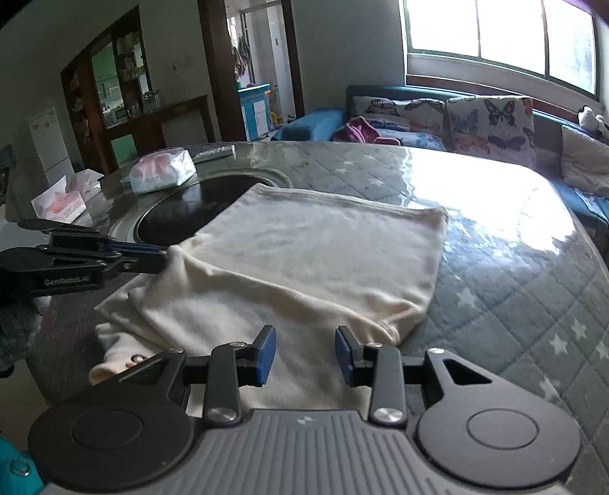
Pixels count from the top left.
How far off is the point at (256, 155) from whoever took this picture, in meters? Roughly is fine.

0.61

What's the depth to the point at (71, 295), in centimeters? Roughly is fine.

29

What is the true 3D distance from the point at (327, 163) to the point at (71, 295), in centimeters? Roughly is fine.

48

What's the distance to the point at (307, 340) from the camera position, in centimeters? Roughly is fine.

19

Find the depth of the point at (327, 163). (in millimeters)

512

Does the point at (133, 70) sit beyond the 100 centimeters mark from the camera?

yep

